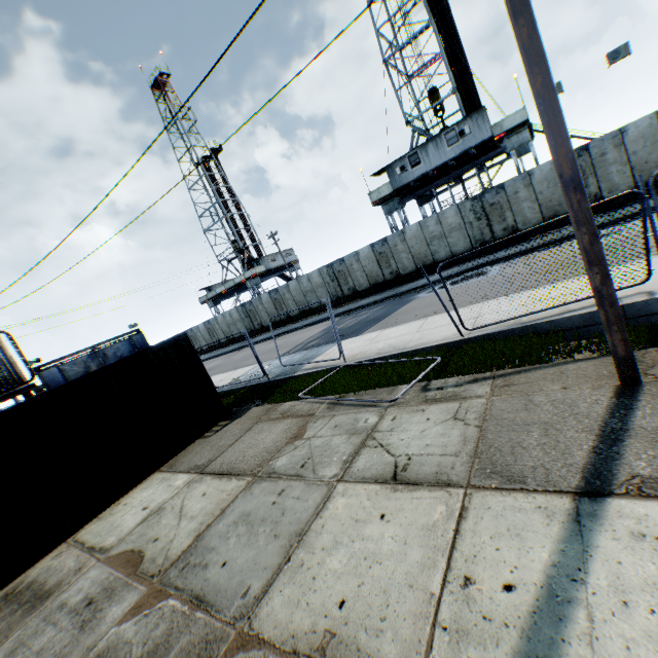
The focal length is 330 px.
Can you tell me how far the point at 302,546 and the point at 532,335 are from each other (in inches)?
241

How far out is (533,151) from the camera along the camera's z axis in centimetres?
2059

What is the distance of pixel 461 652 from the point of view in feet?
7.86

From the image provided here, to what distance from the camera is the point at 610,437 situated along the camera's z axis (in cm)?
361

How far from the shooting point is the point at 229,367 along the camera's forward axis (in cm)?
2173

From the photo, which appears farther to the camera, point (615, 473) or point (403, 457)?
point (403, 457)

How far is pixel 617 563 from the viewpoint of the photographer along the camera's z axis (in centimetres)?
250

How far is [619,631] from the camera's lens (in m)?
2.15

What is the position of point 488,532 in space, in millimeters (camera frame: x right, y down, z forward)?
(1542, 1959, 3174)

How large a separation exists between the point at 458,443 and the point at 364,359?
563cm

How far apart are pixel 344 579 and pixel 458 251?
2003cm

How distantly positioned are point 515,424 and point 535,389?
906mm

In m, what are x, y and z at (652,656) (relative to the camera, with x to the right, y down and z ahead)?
(1.96, 1.98, 1.99)

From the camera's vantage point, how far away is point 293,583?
356 centimetres

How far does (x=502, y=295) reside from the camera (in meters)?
11.0

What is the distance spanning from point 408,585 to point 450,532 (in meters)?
0.67

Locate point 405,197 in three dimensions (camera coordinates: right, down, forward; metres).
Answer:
(5.89, -10.08, 25.30)

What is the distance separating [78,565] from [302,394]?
18.4 ft

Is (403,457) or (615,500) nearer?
(615,500)

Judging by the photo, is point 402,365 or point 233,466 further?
point 402,365

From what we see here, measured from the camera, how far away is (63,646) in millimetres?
4129

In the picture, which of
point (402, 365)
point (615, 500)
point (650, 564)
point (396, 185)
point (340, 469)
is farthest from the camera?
point (396, 185)

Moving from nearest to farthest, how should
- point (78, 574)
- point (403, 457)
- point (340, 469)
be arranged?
point (403, 457) → point (340, 469) → point (78, 574)
